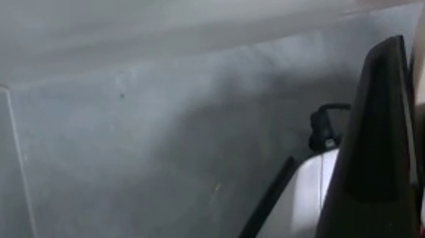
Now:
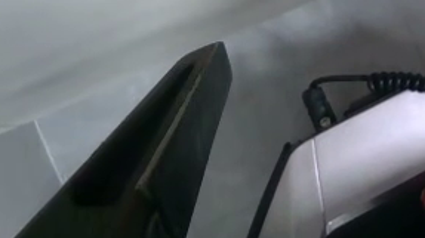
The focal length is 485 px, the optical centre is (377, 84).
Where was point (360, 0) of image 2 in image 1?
[350, 45]
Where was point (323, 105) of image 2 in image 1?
[327, 129]
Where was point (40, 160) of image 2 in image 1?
[6, 135]
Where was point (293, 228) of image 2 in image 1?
[294, 236]
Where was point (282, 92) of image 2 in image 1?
[264, 113]
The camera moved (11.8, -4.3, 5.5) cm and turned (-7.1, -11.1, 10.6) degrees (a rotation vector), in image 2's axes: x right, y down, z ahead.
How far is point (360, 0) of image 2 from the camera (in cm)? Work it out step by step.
Match in image 1: (350, 45)
Lens distortion: small
With the camera's turn undone = (350, 45) rotated by (7.1, 11.1, -10.6) degrees = (432, -20)
Disparity in x = 432 - 360 = 72 px
Pixels from centre = 432 - 377 = 55 px
Depth = (focal length × move right - pixels from centre × move ahead) / disparity = (485 × 11.8 - 55 × 5.5) / 72 = (5723 - 302.5) / 72 = 5420.5 / 72 = 75.3 cm
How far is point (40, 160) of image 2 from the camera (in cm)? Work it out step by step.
Match in image 1: (6, 135)
Lens distortion: too large to triangulate
Depth ≈ 64.4 cm
